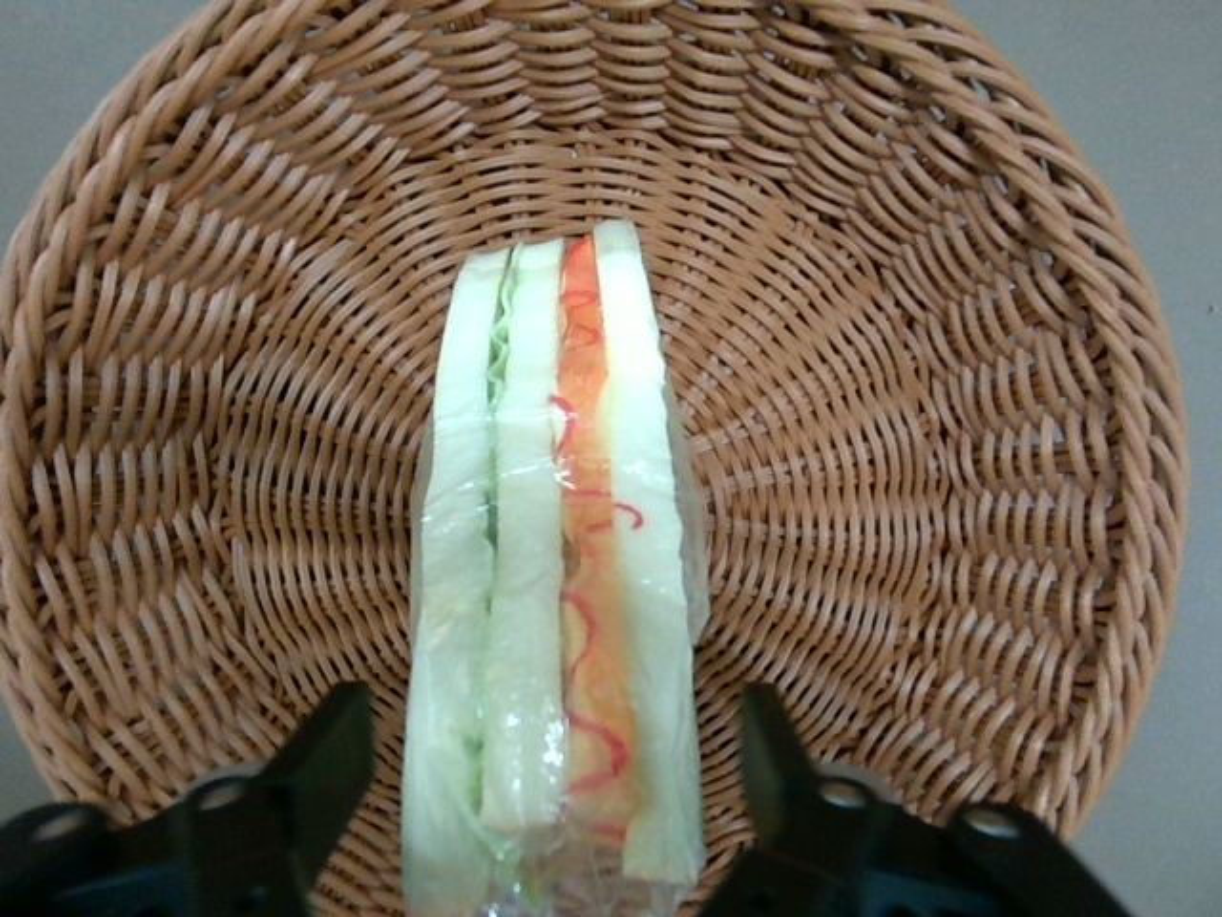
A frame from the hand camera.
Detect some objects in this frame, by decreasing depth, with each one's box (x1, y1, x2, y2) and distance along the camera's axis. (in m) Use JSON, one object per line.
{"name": "brown wicker basket", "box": [0, 0, 1186, 913], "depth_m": 0.215}
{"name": "wrapped sandwich", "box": [403, 222, 708, 917], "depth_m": 0.125}

